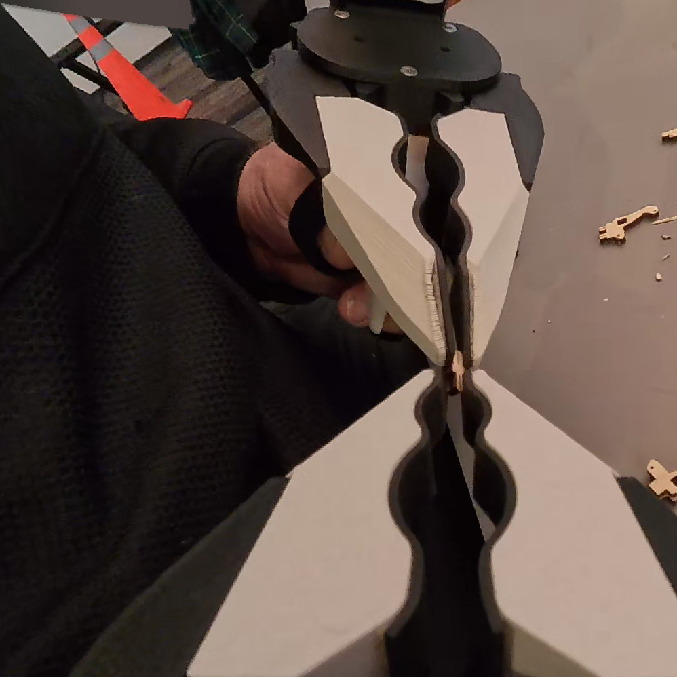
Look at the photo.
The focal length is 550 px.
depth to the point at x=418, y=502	9.9 centimeters
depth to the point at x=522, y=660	6.1 centimeters
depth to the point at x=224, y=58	208.5 centimeters
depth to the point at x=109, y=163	23.8 centimeters
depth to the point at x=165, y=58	484.8 centimeters
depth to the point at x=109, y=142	24.7 centimeters
